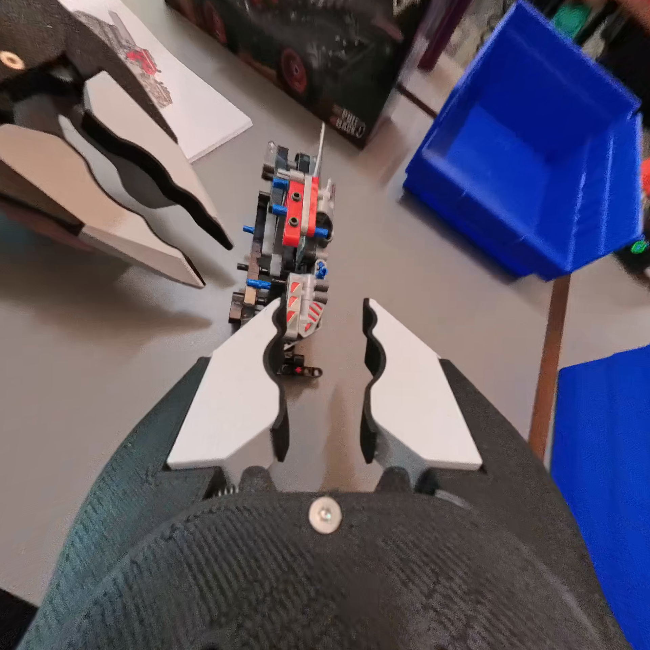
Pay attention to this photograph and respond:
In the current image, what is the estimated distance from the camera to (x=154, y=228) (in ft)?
0.709

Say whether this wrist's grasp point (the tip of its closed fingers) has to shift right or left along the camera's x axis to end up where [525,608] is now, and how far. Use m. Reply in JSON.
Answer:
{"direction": "right", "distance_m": 0.029}

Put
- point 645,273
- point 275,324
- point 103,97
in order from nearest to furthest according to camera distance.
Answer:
point 275,324, point 103,97, point 645,273

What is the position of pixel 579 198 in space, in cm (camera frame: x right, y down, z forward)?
(31.5, -15.7, 33.9)

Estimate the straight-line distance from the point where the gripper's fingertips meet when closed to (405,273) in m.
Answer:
0.161

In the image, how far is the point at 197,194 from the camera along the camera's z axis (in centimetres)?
16.9

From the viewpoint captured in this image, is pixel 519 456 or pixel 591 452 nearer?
pixel 519 456

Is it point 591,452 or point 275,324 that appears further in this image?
point 591,452

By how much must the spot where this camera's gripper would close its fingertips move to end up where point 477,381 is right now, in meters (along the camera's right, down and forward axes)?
(0.151, 0.070, 0.117)

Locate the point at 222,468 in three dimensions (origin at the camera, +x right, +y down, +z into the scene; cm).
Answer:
(-2.3, 3.3, 6.2)

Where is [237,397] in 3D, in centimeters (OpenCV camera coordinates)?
(-2.5, 2.1, 7.7)

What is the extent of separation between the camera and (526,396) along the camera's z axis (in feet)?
0.928

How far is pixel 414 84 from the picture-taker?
0.398 metres

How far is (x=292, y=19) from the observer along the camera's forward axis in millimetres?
252

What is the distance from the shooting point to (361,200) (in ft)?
0.971

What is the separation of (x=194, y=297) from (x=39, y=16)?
147 mm

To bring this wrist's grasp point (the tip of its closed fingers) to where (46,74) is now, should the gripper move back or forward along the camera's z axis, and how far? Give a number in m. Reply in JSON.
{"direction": "back", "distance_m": 0.029}

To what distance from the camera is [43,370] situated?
0.550ft

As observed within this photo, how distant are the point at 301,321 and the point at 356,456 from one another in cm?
12.4

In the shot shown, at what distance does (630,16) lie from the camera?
3.364 feet

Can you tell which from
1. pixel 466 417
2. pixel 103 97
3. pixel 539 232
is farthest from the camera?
pixel 539 232

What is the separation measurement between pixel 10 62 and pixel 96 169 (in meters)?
0.120

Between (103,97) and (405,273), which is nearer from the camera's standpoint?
(103,97)

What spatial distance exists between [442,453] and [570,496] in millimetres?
281

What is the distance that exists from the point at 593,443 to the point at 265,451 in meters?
0.312

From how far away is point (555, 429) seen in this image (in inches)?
11.02

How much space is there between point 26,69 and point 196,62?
0.235 meters
